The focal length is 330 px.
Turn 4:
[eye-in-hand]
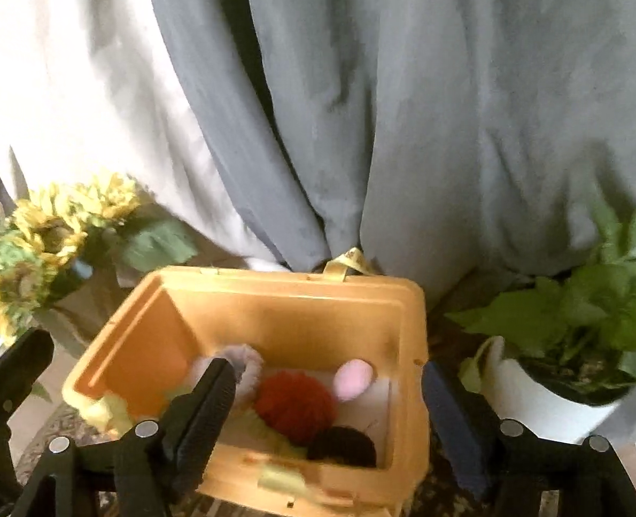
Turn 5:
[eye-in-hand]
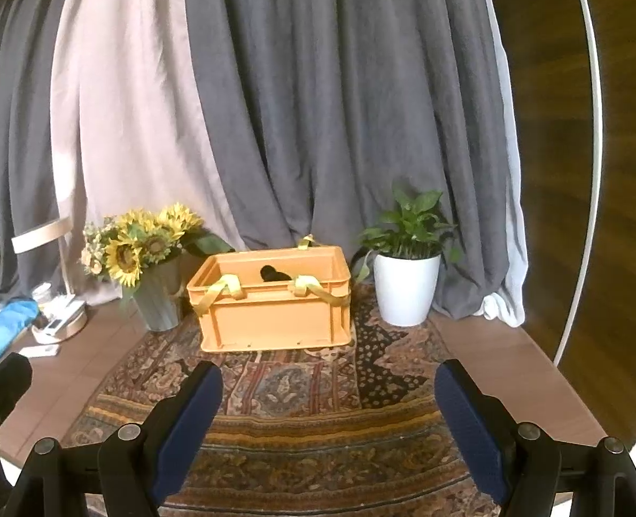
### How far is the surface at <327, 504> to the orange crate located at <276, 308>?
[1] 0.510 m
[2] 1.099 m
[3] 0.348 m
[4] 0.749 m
3

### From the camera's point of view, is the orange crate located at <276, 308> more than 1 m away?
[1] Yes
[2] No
2

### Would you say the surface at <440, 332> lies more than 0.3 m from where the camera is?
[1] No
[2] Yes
2

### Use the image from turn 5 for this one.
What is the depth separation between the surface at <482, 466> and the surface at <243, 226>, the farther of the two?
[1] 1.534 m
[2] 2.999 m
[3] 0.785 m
3

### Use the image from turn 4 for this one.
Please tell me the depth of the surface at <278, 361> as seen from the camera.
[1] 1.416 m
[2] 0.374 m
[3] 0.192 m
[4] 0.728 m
2

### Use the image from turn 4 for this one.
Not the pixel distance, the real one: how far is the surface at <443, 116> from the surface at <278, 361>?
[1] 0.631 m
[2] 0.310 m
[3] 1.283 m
2

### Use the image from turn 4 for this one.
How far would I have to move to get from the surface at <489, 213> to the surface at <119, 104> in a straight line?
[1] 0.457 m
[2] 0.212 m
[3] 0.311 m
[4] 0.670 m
1

